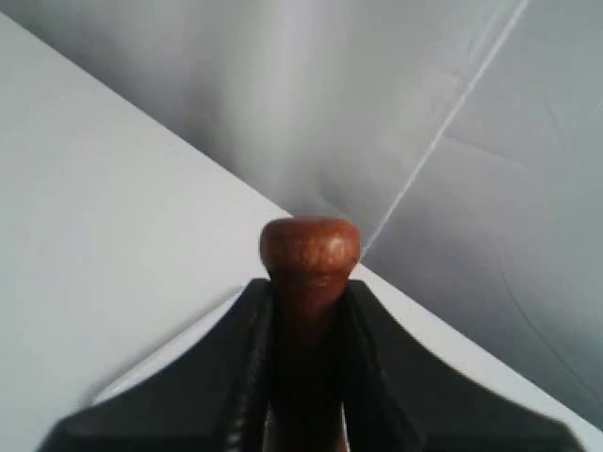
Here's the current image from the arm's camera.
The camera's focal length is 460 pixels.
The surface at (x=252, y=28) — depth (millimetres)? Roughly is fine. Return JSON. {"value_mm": 572}
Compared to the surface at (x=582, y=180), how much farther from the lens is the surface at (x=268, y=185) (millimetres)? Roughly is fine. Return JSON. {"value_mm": 231}
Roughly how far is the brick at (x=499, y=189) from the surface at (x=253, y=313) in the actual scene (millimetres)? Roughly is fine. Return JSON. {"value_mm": null}
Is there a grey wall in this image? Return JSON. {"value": true}
